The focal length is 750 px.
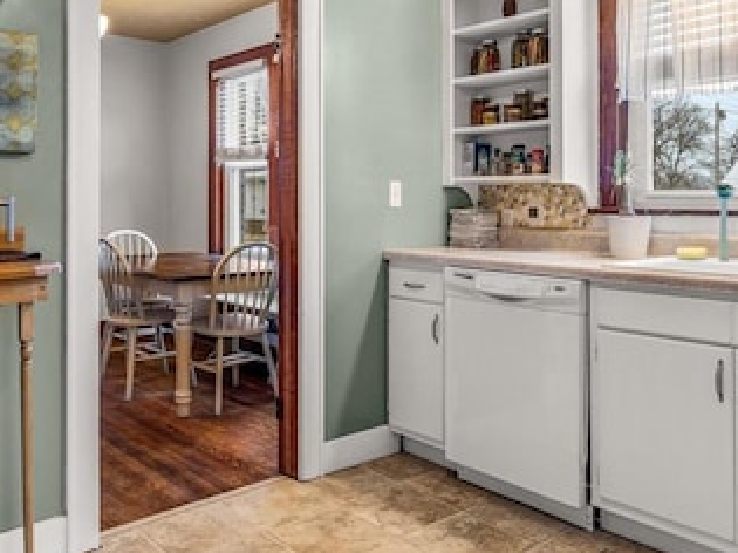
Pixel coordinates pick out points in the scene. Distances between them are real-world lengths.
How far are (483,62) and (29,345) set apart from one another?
2.43 meters

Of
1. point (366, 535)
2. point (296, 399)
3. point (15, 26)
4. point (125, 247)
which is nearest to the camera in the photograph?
point (15, 26)

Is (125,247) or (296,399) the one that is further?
(125,247)

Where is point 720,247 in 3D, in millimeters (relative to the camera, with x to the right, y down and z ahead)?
(1293, -117, 2824)

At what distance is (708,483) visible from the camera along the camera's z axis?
7.74 ft

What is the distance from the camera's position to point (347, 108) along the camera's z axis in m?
3.19

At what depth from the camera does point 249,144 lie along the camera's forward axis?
5.60 metres

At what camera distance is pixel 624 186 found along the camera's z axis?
3171 mm

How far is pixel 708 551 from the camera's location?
8.14 ft

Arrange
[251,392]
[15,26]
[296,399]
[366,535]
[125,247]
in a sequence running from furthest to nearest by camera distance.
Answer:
[125,247], [251,392], [296,399], [366,535], [15,26]

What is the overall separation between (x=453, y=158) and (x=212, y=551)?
205 cm

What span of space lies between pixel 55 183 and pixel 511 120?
2.06 m

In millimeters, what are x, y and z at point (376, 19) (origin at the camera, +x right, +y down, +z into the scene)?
(28, -1158, 3277)

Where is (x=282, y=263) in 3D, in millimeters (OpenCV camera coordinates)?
(-370, -61, 3142)

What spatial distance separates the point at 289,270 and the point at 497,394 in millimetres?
970

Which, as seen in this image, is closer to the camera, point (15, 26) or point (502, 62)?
point (15, 26)

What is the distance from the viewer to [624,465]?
8.40 ft

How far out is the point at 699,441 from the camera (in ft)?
7.76

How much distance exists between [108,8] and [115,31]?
0.79 m

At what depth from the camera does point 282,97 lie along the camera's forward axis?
3.06 m

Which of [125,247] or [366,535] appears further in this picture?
[125,247]

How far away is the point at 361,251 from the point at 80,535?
5.15 ft

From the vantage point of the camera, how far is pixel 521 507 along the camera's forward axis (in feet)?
9.65
